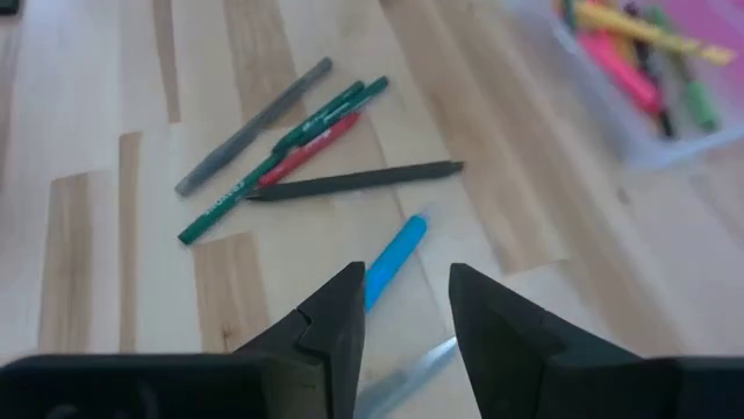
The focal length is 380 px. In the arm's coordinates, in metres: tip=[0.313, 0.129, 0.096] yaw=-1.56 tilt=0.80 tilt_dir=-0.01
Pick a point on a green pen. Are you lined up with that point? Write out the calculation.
Green pen: at (699, 104)
Spot straight below the gripper: (389, 330)
Offset right in the image: about 0.228 m
Offset up in the image: about 0.157 m
Image right, in the arm's axes = (cos(yaw), sin(yaw)) = (cos(-1.56), sin(-1.56)) = (0.011, -1.000)
Image up, in the arm's axes = (-sin(yaw), cos(yaw)) = (1.000, 0.011)
Move = offset right * image right + offset up * image up = 0.228 * (0.011, -1.000) + 0.157 * (1.000, 0.011) = (0.160, -0.226) m
New position = tip + move = (0.313, 0.129) + (0.160, -0.226) = (0.473, -0.097) m
Length of the move = sqrt(0.160^2 + (-0.226)^2) = 0.277 m
Lined up (within 0.02 m)? 0.277 >= 0.02, so no
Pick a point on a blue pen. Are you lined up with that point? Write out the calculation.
Blue pen: at (386, 267)
Spot straight below the gripper: (389, 330)
Offset right in the image: about -0.002 m
Offset up in the image: about 0.033 m
Image right, in the arm's axes = (cos(yaw), sin(yaw)) = (cos(-1.56), sin(-1.56)) = (0.011, -1.000)
Image up, in the arm's axes = (-sin(yaw), cos(yaw)) = (1.000, 0.011)
Move = offset right * image right + offset up * image up = -0.002 * (0.011, -1.000) + 0.033 * (1.000, 0.011) = (0.033, 0.002) m
New position = tip + move = (0.313, 0.129) + (0.033, 0.002) = (0.346, 0.131) m
Length of the move = sqrt(0.033^2 + 0.002^2) = 0.033 m
Lined up (within 0.02 m)? 0.033 >= 0.02, so no
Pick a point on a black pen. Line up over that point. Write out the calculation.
Black pen: at (430, 170)
Spot straight below the gripper: (389, 330)
Offset right in the image: about 0.028 m
Offset up in the image: about 0.102 m
Image right, in the arm's axes = (cos(yaw), sin(yaw)) = (cos(-1.56), sin(-1.56)) = (0.011, -1.000)
Image up, in the arm's axes = (-sin(yaw), cos(yaw)) = (1.000, 0.011)
Move = offset right * image right + offset up * image up = 0.028 * (0.011, -1.000) + 0.102 * (1.000, 0.011) = (0.102, -0.027) m
New position = tip + move = (0.313, 0.129) + (0.102, -0.027) = (0.415, 0.102) m
Length of the move = sqrt(0.102^2 + (-0.027)^2) = 0.106 m
Lined up before the move (within 0.02 m)? 0.106 >= 0.02, so no
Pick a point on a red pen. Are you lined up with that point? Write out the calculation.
Red pen: at (321, 141)
Spot straight below the gripper: (389, 330)
Offset right in the image: about -0.046 m
Offset up in the image: about 0.126 m
Image right, in the arm's axes = (cos(yaw), sin(yaw)) = (cos(-1.56), sin(-1.56)) = (0.011, -1.000)
Image up, in the arm's axes = (-sin(yaw), cos(yaw)) = (1.000, 0.011)
Move = offset right * image right + offset up * image up = -0.046 * (0.011, -1.000) + 0.126 * (1.000, 0.011) = (0.125, 0.047) m
New position = tip + move = (0.313, 0.129) + (0.125, 0.047) = (0.438, 0.176) m
Length of the move = sqrt(0.125^2 + 0.047^2) = 0.134 m
Lined up (within 0.02 m)? 0.134 >= 0.02, so no
